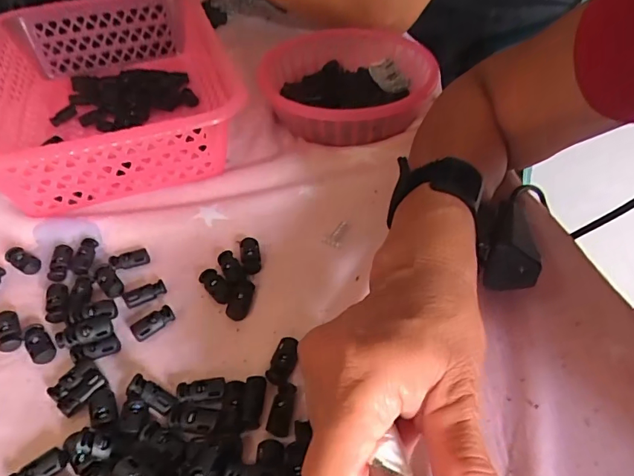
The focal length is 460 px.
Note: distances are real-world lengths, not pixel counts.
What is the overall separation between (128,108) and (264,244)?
9.48 inches

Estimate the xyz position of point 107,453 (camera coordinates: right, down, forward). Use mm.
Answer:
(-108, 111, 238)

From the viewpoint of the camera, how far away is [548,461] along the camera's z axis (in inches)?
9.29

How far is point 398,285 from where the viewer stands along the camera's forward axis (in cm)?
23.3

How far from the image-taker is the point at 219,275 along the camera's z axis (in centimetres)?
32.5

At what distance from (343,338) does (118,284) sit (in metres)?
0.193

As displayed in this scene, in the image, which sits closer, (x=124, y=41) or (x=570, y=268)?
(x=570, y=268)

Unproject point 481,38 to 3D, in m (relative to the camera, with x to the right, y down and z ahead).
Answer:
(0.217, -0.263, 0.610)

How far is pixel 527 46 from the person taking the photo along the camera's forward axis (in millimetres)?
324

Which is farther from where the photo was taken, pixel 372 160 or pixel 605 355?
pixel 372 160

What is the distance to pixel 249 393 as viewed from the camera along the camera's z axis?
259mm

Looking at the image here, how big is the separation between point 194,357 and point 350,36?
0.373 metres

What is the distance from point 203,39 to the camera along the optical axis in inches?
17.76

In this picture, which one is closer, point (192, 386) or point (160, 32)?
point (192, 386)

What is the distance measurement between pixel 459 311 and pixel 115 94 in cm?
42.9

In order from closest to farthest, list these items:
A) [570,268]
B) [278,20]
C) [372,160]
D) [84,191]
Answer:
[570,268]
[84,191]
[372,160]
[278,20]

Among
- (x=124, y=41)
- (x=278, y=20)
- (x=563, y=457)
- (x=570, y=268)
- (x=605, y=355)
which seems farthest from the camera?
(x=278, y=20)

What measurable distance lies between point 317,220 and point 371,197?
53 millimetres

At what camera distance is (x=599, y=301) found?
0.994ft

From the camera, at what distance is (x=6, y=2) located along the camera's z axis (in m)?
0.552

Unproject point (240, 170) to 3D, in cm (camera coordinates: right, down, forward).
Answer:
(-6.7, -5.9, 40.6)

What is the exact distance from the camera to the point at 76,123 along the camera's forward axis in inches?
18.37

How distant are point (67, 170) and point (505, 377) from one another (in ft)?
1.087
